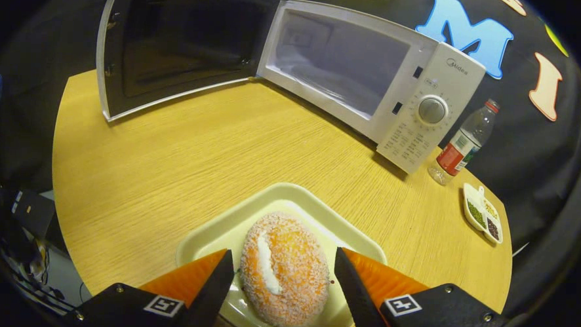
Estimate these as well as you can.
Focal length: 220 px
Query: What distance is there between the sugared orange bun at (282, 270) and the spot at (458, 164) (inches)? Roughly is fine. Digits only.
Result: 16
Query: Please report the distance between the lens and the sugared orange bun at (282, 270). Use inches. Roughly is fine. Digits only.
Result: 5
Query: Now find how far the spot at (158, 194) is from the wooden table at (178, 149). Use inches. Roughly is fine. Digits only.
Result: 3
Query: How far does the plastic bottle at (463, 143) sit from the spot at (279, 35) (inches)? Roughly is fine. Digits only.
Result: 17
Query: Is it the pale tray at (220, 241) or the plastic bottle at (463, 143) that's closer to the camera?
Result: pale tray
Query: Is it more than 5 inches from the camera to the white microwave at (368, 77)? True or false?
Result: true
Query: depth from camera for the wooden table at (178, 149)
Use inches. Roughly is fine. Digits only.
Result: 9
